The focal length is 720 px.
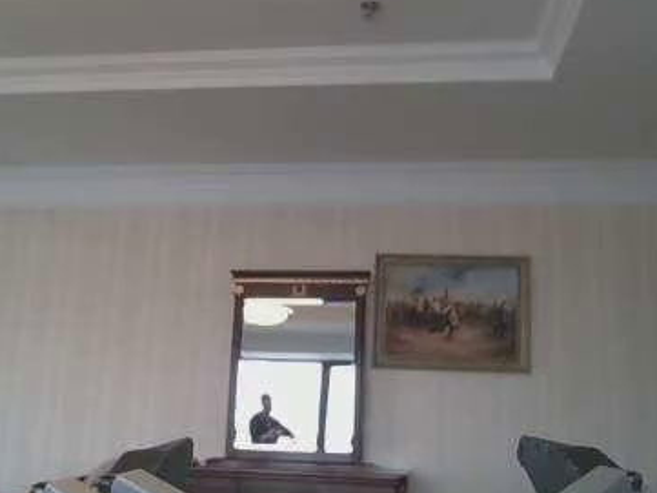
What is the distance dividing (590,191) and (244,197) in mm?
1855

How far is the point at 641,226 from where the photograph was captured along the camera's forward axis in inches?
147.31

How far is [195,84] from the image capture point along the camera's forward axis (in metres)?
3.11

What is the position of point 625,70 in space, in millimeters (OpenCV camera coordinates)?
(1174, -697, 2890)

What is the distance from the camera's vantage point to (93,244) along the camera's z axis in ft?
13.25

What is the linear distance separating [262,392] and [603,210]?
6.621 feet

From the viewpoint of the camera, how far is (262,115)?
11.037ft

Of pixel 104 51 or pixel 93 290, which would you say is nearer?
pixel 104 51

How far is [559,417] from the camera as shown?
3.54m

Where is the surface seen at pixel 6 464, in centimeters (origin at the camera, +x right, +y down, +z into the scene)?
(-173.8, 117.8, 377.2)

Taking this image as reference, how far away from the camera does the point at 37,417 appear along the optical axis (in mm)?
3825

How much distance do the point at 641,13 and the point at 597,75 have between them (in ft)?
1.42

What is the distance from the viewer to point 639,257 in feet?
12.14

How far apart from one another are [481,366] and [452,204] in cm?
87.6

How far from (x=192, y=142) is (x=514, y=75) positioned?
1.63 metres

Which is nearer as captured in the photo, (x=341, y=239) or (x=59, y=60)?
(x=59, y=60)

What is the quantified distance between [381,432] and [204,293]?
3.942ft

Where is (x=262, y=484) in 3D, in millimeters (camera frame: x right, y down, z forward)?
(-294, 1069, 3157)

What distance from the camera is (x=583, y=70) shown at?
2.90 meters

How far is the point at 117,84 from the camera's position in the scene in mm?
3142
